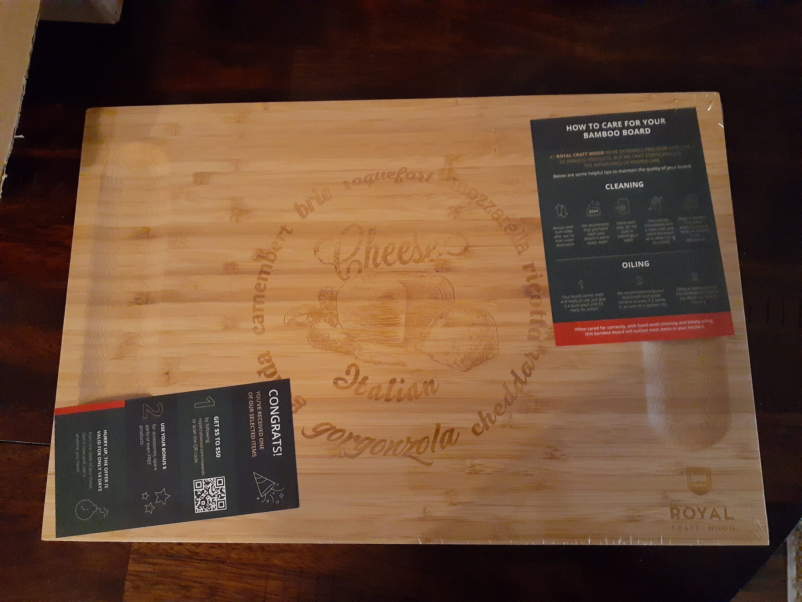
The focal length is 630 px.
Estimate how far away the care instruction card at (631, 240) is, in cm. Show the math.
Edge pixels: (618, 113), (645, 340)
True span: about 14.1 cm
Span in the image = sqrt((645 - 618)^2 + (340 - 113)^2) = 229 px
Depth = focal length * true span / span in the image = 630 * 14.1 / 229 = 38.8 cm
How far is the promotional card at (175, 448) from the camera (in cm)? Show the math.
Edge pixels: (55, 473), (294, 442)
True span: about 14.2 cm
Span in the image = sqrt((294 - 55)^2 + (473 - 442)^2) = 241 px
Depth = focal length * true span / span in the image = 630 * 14.2 / 241 = 37.1 cm
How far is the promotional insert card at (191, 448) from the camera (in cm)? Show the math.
Edge pixels: (55, 474), (295, 442)
True span: about 14.3 cm
Span in the image = sqrt((295 - 55)^2 + (474 - 442)^2) = 242 px
Depth = focal length * true span / span in the image = 630 * 14.3 / 242 = 37.2 cm
